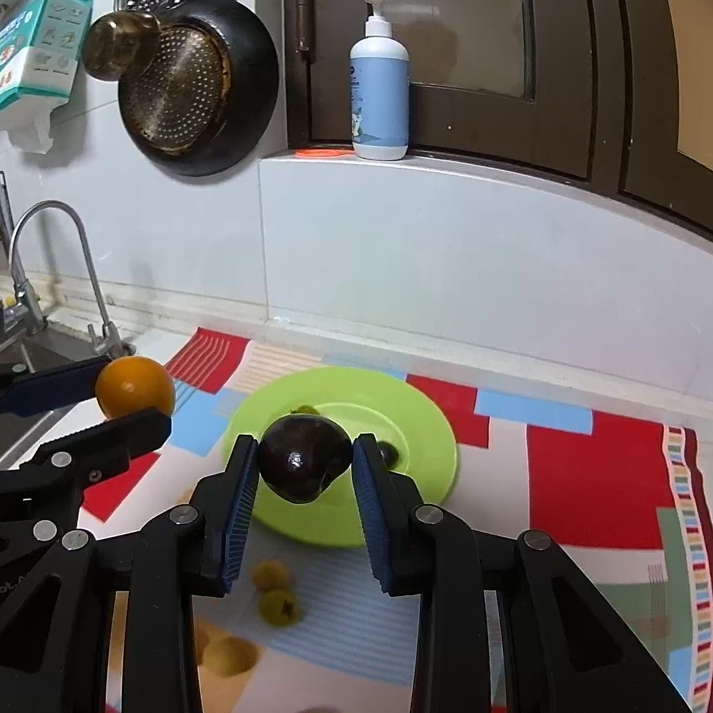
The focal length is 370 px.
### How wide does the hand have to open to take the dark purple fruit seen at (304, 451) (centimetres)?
2.9 centimetres.

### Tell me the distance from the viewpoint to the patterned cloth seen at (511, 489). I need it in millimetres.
292 millimetres.

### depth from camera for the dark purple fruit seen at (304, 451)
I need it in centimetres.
10.8 centimetres.

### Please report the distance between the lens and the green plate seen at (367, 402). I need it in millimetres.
385 millimetres.

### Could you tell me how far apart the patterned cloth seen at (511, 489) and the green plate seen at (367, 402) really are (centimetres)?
17.6 centimetres.

